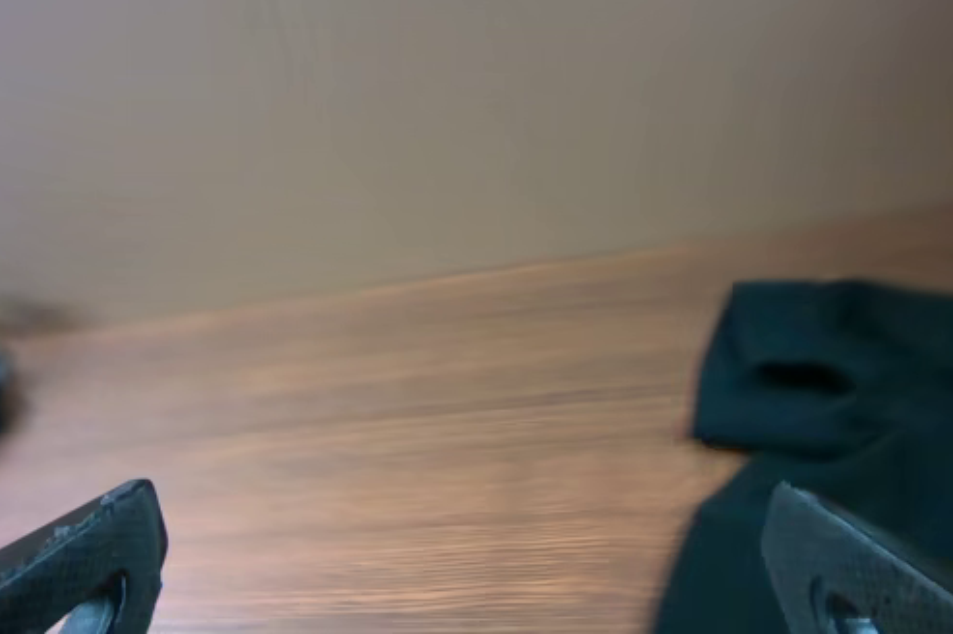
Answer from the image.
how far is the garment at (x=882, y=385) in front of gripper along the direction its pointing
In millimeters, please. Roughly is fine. About 235 millimetres
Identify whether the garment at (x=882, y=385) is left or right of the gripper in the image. Right
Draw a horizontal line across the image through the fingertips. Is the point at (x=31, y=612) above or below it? Below
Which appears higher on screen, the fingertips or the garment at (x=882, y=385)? The garment at (x=882, y=385)
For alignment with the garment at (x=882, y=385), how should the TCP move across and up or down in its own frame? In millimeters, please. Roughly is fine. Right by 233 millimetres; down by 133 millimetres
